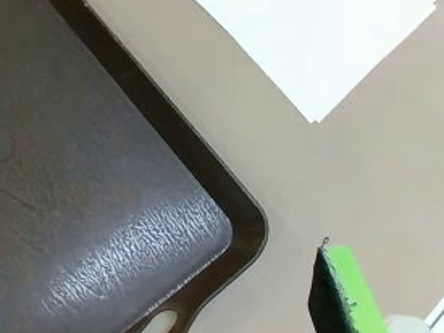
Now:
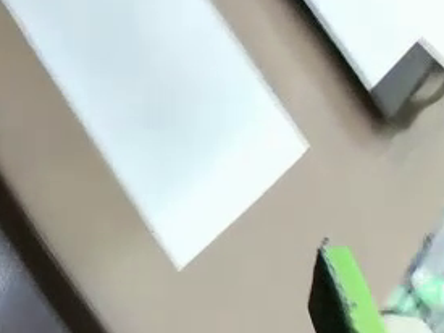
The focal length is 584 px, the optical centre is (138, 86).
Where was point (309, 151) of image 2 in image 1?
[437, 9]
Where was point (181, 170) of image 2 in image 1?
[304, 36]
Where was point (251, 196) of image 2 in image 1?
[379, 55]
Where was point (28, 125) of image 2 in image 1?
[152, 12]
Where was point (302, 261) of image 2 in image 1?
[443, 115]
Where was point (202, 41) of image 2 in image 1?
out of view
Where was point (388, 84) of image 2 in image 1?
out of view
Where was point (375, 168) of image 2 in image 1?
out of view
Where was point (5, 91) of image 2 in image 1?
out of view
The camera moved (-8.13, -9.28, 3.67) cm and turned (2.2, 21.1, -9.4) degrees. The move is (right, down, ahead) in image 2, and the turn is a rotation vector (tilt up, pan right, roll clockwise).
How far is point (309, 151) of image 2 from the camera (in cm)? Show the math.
In image 1: (437, 9)
Lens distortion: too large to triangulate
Depth by eye: about 61.1 cm
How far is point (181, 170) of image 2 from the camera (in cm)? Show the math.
In image 1: (304, 36)
Lens distortion: too large to triangulate
Depth by eye: about 52.6 cm
